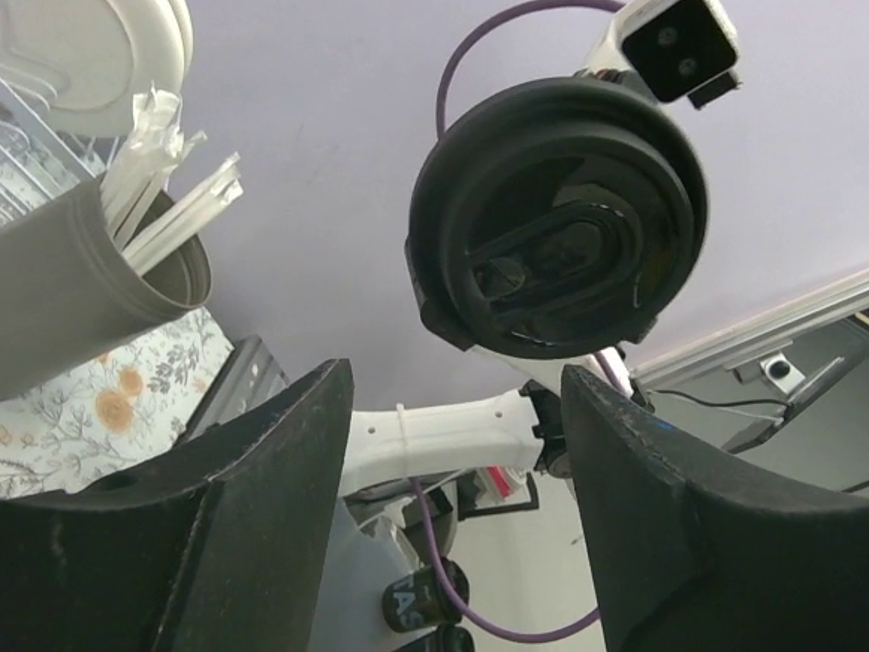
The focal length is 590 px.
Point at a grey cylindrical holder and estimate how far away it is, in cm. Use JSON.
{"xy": [71, 299], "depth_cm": 35.3}
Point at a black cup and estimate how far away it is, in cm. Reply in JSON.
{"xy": [416, 604], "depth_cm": 78.2}
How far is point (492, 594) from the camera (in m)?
2.36
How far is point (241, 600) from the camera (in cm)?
7.7
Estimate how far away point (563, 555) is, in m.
2.39
